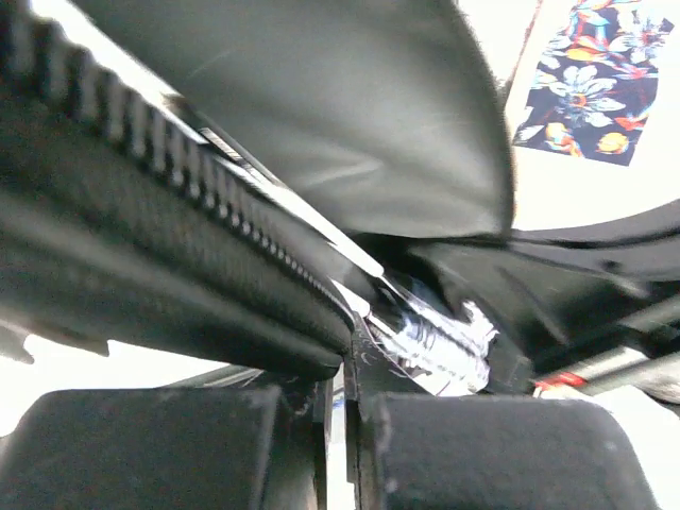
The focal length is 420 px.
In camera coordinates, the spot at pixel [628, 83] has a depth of 481 mm.
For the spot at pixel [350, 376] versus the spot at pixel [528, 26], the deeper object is the spot at pixel [528, 26].
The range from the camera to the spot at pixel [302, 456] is 55 mm.
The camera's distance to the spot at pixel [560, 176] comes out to 518 mm.
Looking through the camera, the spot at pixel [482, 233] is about 196 mm away.
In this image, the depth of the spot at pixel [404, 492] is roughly 29 mm.
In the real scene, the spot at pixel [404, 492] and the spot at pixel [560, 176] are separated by 571 mm, point to point.
